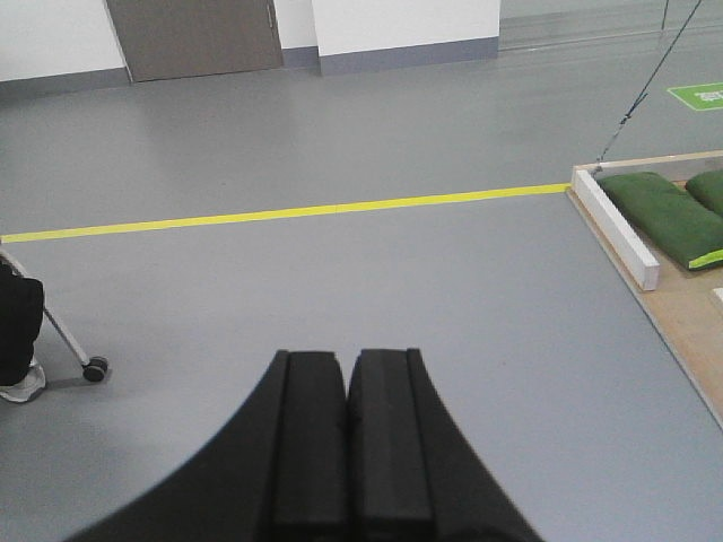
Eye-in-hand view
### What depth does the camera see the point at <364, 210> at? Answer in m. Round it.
1.88

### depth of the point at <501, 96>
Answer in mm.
2551

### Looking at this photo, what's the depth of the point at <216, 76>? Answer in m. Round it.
3.31

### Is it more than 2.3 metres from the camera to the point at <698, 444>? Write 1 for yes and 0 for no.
0

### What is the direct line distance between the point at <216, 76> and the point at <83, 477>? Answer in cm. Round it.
262

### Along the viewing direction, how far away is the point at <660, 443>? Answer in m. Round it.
1.06

